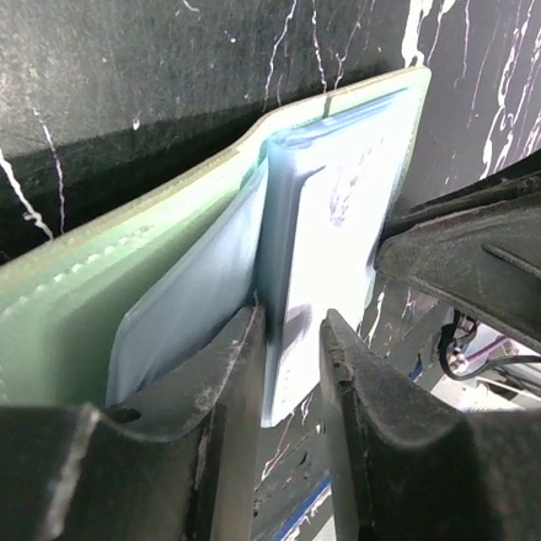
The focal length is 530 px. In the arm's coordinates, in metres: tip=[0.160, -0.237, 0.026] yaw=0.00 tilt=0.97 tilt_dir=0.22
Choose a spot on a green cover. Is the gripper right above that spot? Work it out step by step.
Green cover: at (44, 308)
Going straight down, the gripper lands at: (289, 314)
Offset right in the picture: about -0.057 m
Offset up in the picture: about 0.045 m
Picture right, in the arm's axes = (cos(yaw), sin(yaw)) = (cos(0.00), sin(0.00)) = (1.000, 0.000)
Picture up, in the arm's axes = (-sin(yaw), cos(yaw)) = (0.000, 1.000)
Move = offset right * picture right + offset up * picture up = -0.057 * (1.000, 0.000) + 0.045 * (0.000, 1.000) = (-0.057, 0.045) m
Goal = tip + move = (0.160, -0.237) + (-0.057, 0.045) = (0.103, -0.192) m
Length of the move = sqrt((-0.057)^2 + 0.045^2) = 0.073 m
Lined up (within 0.02 m)? 0.073 >= 0.02, so no
